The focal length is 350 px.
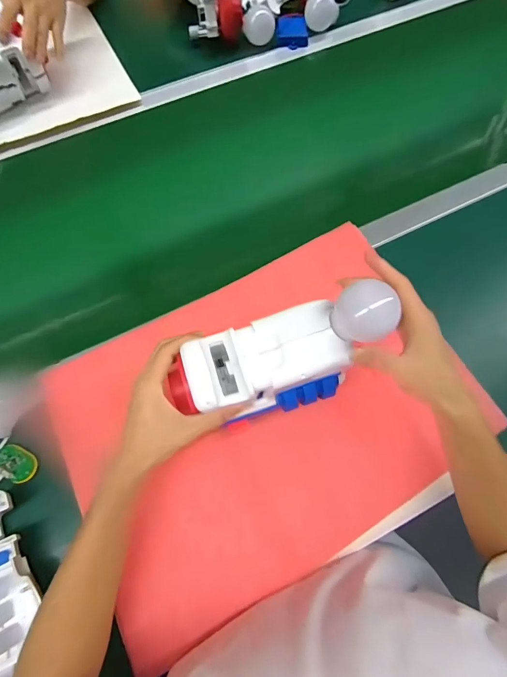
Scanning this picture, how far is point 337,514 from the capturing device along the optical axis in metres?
0.444

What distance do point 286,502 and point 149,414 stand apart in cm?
22.6

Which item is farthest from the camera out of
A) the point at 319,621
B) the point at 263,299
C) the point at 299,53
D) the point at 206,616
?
the point at 299,53

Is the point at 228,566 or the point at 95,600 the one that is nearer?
the point at 95,600

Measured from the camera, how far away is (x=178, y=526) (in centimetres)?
43.2

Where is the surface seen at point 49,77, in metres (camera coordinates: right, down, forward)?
(-0.378, -0.484, 0.652)

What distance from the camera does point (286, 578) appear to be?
1.394ft

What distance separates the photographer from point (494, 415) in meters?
0.464

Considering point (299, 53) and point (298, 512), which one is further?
point (299, 53)

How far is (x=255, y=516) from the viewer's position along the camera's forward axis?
17.58 inches

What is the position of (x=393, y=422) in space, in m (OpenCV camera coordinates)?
(0.173, 0.104, 0.435)

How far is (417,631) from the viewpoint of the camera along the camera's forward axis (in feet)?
0.872

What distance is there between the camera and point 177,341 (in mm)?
372

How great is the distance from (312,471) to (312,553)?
9.4 centimetres

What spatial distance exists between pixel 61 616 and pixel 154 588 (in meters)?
0.115

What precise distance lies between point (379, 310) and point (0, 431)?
48.3cm

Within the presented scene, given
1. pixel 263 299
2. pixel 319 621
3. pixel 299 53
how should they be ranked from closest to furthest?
pixel 319 621, pixel 263 299, pixel 299 53

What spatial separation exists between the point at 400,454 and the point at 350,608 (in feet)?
0.604

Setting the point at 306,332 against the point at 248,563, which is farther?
the point at 248,563

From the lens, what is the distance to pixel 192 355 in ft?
1.156

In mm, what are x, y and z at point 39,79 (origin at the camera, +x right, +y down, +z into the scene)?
(-383, -463, 629)

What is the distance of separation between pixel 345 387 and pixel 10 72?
749 mm

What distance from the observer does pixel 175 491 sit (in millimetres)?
440
